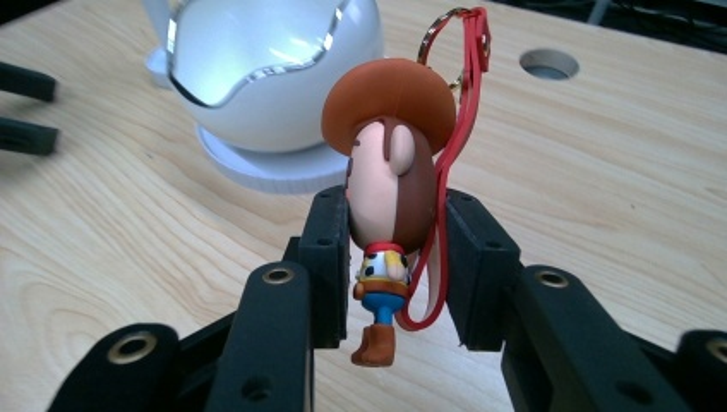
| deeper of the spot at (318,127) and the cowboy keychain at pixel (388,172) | The spot at (318,127). |
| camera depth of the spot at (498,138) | 27.2 cm. |
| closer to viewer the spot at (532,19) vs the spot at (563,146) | The spot at (563,146). |
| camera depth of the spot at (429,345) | 18.5 cm. |
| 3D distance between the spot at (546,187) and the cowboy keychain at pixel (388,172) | 19.0 cm. |
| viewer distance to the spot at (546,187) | 24.2 cm. |
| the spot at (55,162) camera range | 28.4 cm. |
